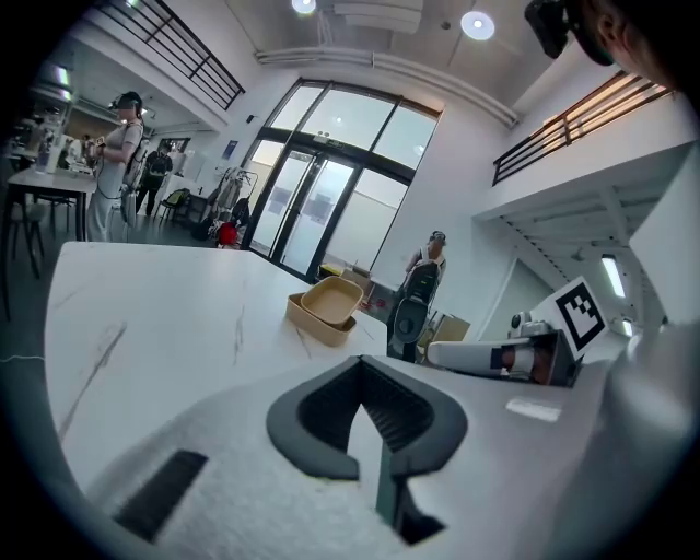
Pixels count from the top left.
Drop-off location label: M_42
Work out how far pixel (338, 330) is from pixel (315, 177). In feet, please. No need to be exact. Number only.

11

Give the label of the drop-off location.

M_42

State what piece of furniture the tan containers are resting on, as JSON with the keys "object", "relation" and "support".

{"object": "tan containers", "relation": "on", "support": "white table"}

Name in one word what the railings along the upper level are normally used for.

Safety

Pixel (315, 177) further away than the containers at (325, 306)? Write 1 for yes and 0 for no.

1

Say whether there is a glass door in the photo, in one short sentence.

Yes, there is a glass door in the photo.

